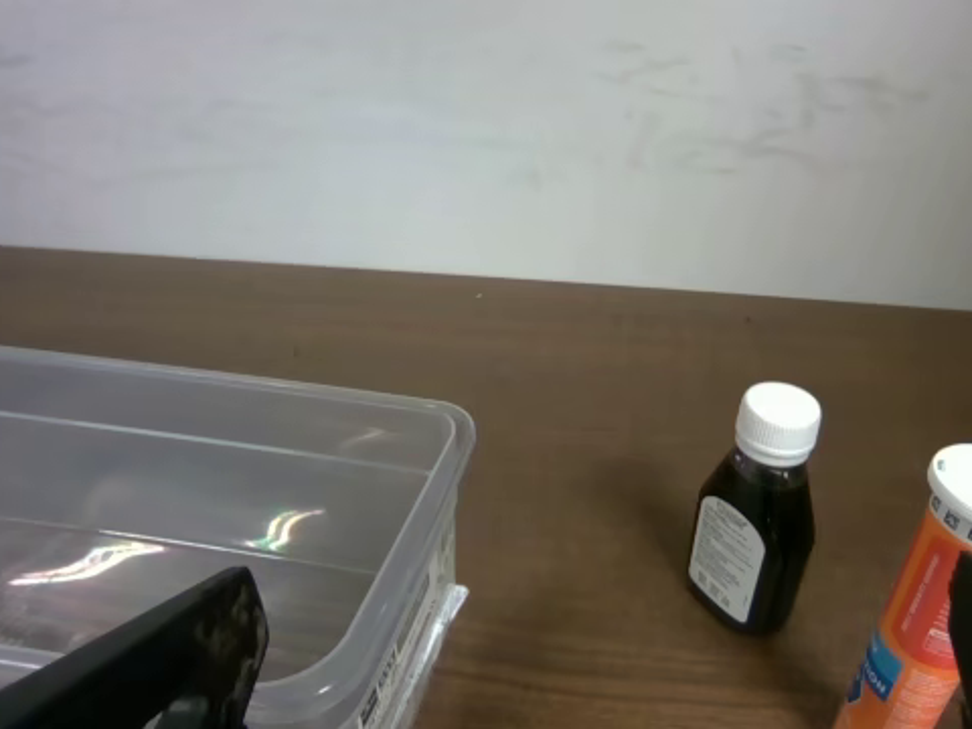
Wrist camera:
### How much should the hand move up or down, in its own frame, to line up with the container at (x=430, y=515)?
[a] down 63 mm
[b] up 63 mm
a

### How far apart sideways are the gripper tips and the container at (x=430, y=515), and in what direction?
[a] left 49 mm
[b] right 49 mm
a

